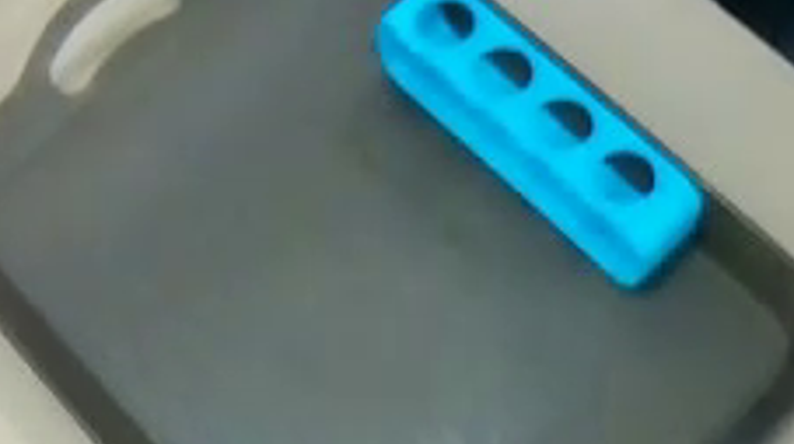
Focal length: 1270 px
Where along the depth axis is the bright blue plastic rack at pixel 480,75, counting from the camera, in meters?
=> 0.587
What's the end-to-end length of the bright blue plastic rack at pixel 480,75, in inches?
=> 6.9
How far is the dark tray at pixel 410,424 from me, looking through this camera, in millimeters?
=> 580
